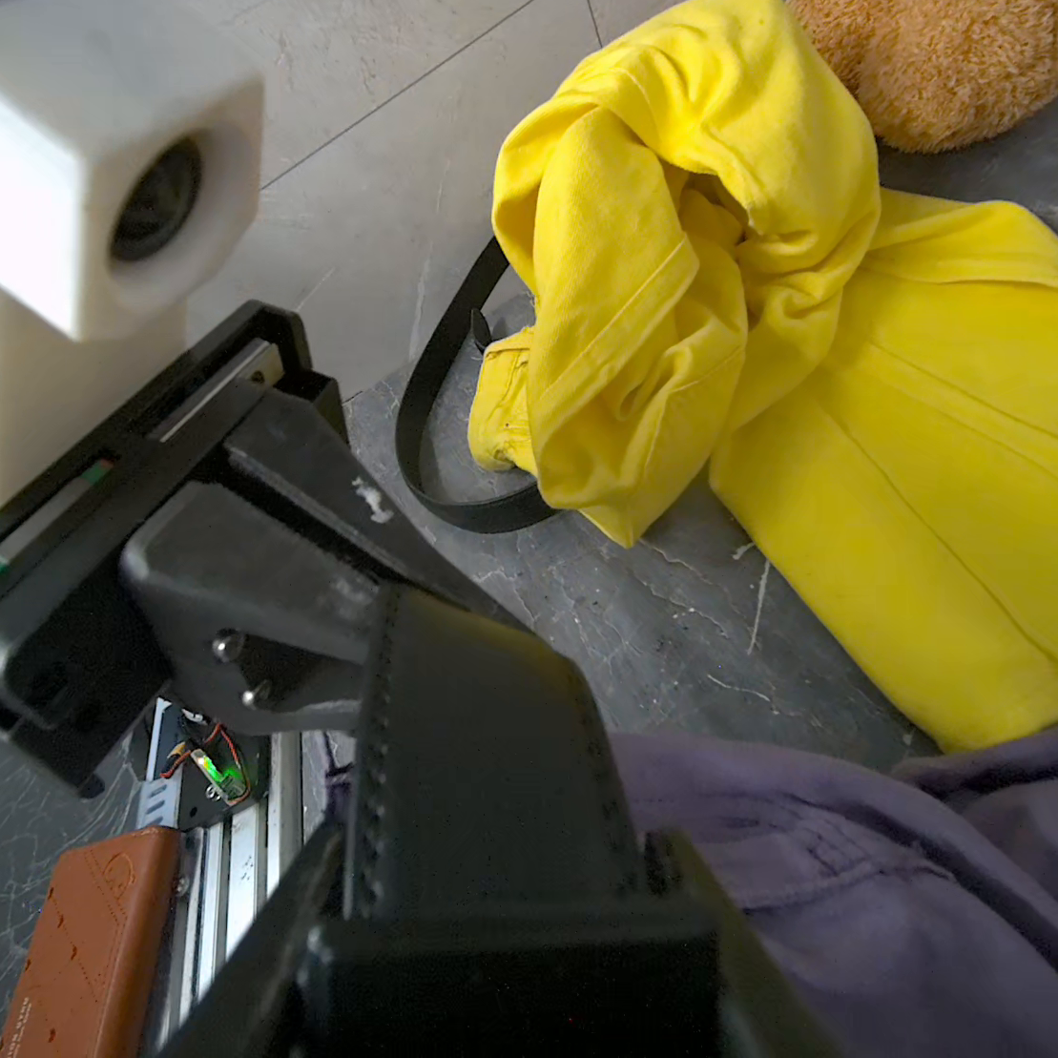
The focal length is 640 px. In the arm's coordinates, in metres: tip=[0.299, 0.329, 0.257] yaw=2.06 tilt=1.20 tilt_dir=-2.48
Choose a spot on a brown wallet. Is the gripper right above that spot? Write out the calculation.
Brown wallet: at (85, 984)
Spot straight below the gripper: (511, 852)
Offset right in the image ≈ -0.363 m
Offset up in the image ≈ 0.009 m (as if seen from straight overhead; perspective puts the point's pixel below the landing spot)
Image right, in the arm's axes = (cos(yaw), sin(yaw)) = (cos(2.06), sin(2.06)) = (-0.470, 0.883)
Image up, in the arm's axes = (-sin(yaw), cos(yaw)) = (-0.883, -0.470)
Move = offset right × image right + offset up × image up = -0.363 × (-0.470, 0.883) + 0.009 × (-0.883, -0.470) = (0.163, -0.325) m
Target = tip + move = (0.299, 0.329) + (0.163, -0.325) = (0.462, 0.004) m
Length of the move = √(0.163² + (-0.325)²) = 0.364 m
Lined up (within 0.02 m)? 0.364 ≥ 0.02, so no
